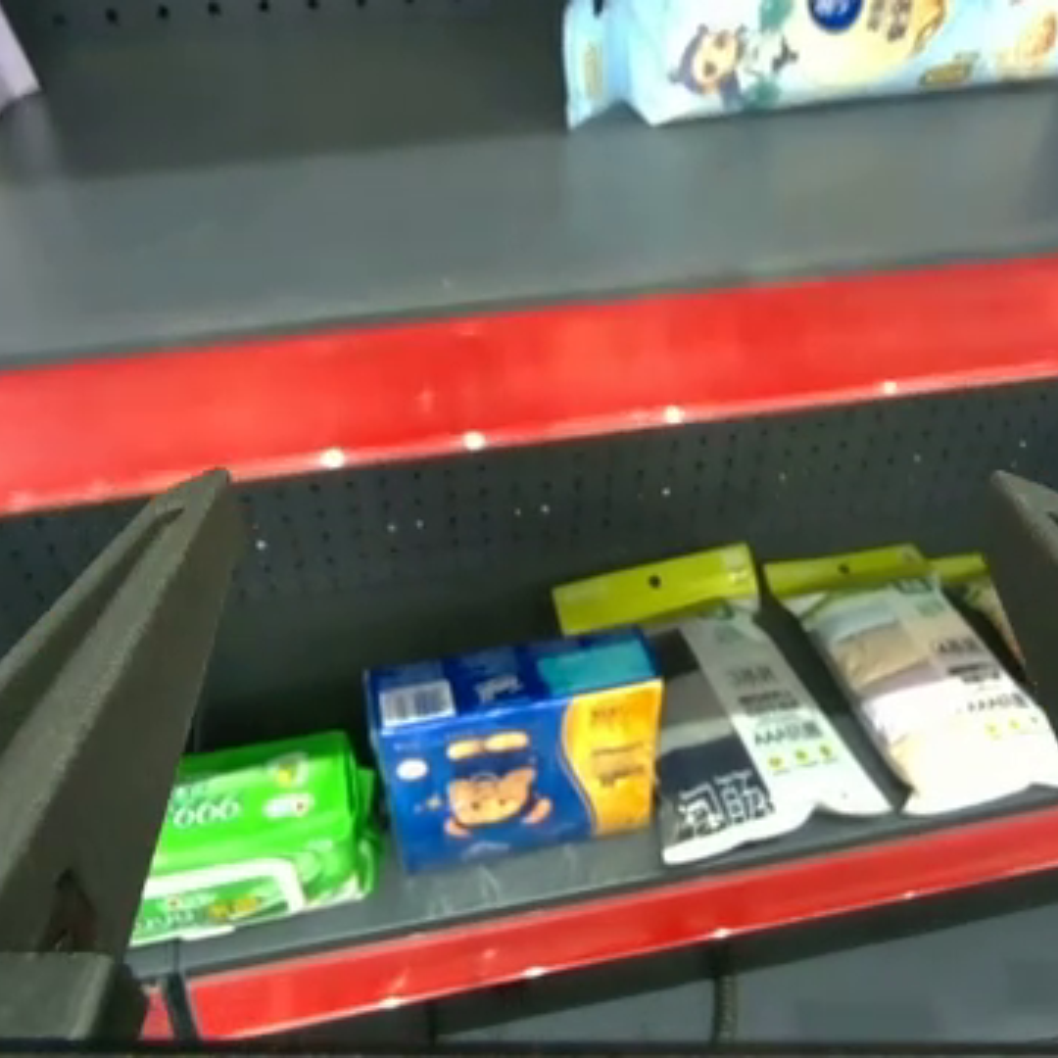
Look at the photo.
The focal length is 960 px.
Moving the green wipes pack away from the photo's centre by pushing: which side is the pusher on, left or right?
right
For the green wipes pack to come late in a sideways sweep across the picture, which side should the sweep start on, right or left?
right
